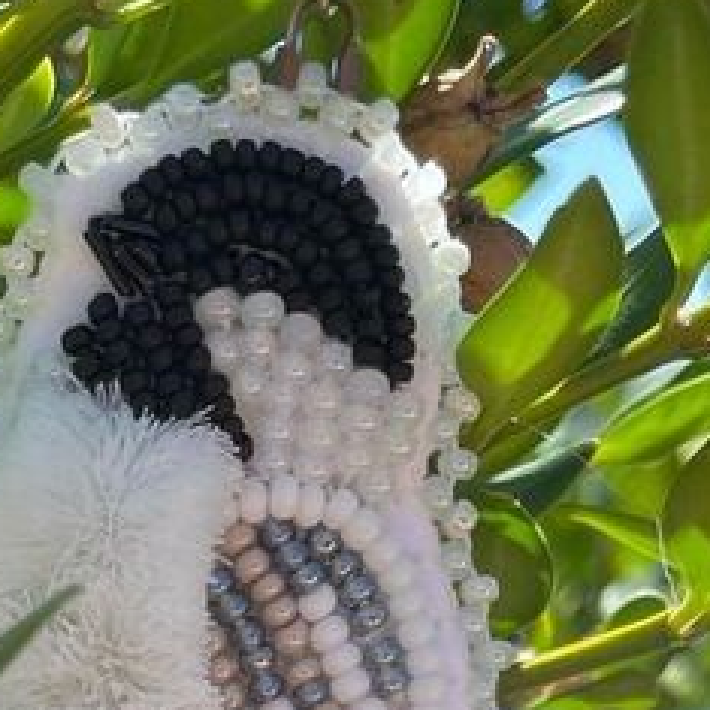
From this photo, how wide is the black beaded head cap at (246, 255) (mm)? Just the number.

24

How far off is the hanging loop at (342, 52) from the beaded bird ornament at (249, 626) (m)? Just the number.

0.049

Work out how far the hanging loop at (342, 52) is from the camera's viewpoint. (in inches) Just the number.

13.4

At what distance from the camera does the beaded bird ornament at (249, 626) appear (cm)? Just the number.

32.2

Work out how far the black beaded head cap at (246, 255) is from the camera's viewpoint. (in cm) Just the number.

32.6

